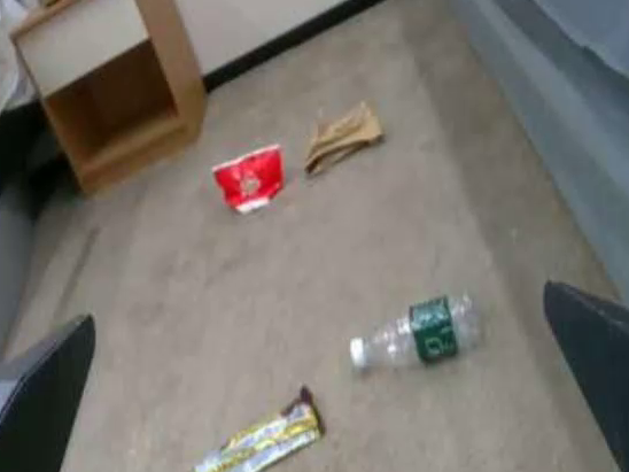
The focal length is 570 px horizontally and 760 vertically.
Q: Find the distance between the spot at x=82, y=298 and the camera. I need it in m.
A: Approximately 1.338 m
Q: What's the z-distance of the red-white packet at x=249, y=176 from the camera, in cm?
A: Approximately 130.0 cm
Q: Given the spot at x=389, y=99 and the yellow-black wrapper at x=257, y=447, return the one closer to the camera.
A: The yellow-black wrapper at x=257, y=447
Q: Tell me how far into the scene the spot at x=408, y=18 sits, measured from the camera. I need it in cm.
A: Approximately 170.4 cm
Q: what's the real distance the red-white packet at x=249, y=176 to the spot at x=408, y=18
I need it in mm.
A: Approximately 698 mm
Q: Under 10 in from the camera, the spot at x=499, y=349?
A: No
